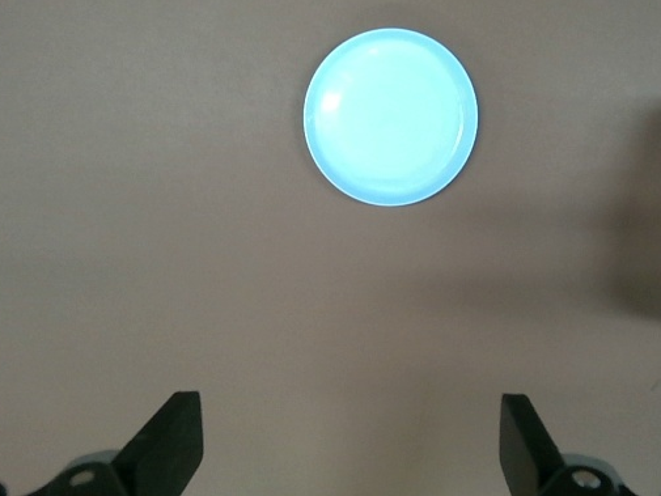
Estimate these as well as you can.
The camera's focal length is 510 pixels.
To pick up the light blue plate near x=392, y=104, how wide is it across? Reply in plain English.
Just about 7 inches.
